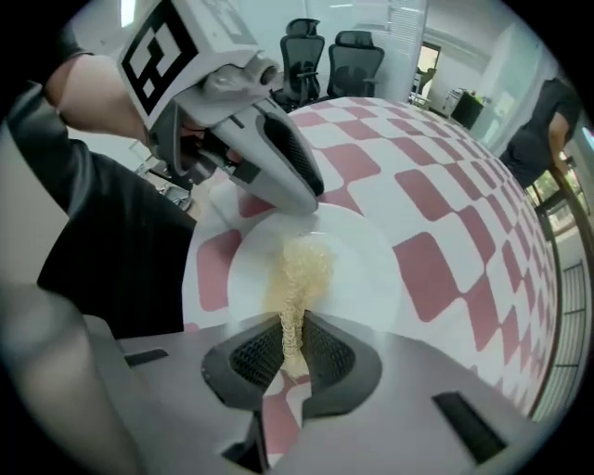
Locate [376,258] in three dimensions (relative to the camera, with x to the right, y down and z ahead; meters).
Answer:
(0.071, 0.017, 0.116)

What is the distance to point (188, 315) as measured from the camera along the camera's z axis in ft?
0.384

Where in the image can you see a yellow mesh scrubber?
(302, 270)

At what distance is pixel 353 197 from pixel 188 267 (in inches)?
8.36

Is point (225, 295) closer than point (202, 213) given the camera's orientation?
Yes

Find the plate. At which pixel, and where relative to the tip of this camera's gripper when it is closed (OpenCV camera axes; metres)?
[367, 263], offset (0.069, -0.031, 0.009)

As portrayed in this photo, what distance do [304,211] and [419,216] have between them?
13.6 centimetres

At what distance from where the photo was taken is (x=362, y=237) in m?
0.126

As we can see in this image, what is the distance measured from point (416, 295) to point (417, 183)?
149mm

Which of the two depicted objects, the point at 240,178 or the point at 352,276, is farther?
the point at 352,276

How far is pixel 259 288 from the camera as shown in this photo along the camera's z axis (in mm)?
127

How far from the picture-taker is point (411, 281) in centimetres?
10.8

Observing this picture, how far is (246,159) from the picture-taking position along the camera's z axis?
74 millimetres

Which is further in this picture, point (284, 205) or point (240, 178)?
point (284, 205)

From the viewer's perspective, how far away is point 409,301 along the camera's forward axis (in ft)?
0.332

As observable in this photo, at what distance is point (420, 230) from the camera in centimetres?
12.5

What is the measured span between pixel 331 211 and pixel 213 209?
15.6 centimetres

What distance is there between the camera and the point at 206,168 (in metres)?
0.102

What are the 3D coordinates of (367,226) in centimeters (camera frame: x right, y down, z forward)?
(6.9, -1.2, 12.9)
